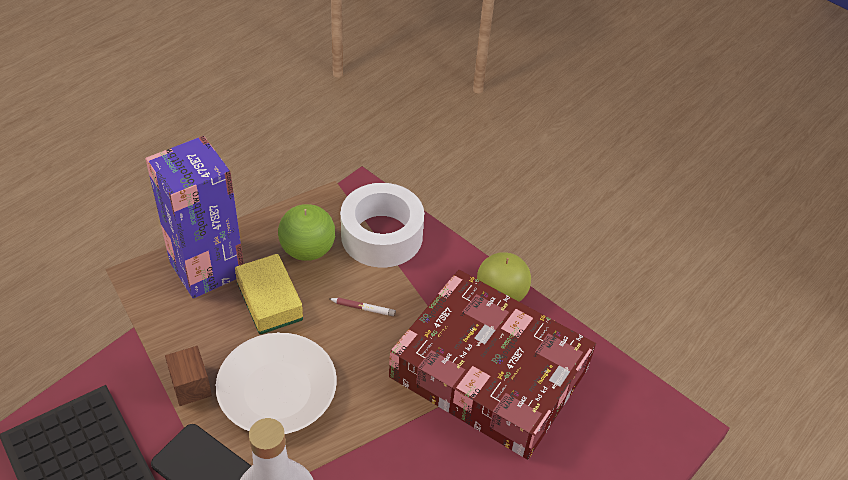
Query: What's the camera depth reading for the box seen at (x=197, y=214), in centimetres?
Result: 118
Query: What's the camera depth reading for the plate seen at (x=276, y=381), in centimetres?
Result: 121
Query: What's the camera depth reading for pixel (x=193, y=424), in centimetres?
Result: 116
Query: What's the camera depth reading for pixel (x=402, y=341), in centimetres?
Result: 119
